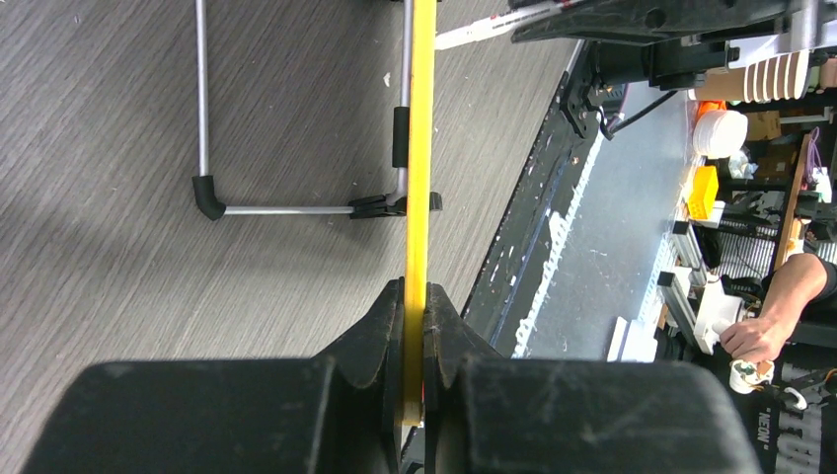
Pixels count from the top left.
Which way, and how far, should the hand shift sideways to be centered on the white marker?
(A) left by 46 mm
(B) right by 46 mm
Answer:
(B)
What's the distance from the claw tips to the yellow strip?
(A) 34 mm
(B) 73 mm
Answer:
(A)
